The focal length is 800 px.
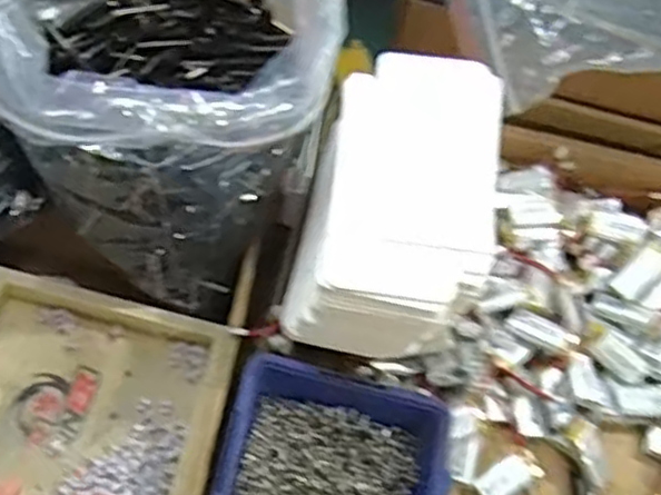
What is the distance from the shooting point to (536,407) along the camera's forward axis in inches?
21.41

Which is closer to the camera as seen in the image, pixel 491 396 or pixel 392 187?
pixel 392 187

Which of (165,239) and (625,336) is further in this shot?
(625,336)

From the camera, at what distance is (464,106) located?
1.664 ft

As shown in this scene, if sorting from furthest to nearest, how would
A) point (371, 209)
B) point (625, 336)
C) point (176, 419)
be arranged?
point (625, 336) > point (176, 419) > point (371, 209)

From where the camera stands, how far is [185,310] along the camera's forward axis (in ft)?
1.731

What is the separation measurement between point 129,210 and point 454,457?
247mm

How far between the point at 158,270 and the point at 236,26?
0.585 feet

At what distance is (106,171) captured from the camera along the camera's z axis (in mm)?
440

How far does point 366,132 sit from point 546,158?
175 mm

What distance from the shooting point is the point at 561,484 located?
53.2 centimetres

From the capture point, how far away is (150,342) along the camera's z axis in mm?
530

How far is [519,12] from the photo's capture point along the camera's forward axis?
519mm

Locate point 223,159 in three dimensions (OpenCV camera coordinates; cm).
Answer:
(-6.2, -5.1, 45.4)

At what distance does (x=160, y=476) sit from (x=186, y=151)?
202mm

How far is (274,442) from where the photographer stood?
0.479 metres

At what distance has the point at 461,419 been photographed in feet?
1.637

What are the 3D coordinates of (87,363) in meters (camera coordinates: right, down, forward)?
(-0.162, 0.077, 0.519)

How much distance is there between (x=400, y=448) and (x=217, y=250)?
16.3 cm

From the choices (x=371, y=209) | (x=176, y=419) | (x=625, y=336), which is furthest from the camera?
(x=625, y=336)

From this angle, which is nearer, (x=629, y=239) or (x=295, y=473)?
(x=295, y=473)

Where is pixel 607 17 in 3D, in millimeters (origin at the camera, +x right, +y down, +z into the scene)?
(173, -146, 525)

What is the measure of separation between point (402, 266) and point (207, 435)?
0.151 metres
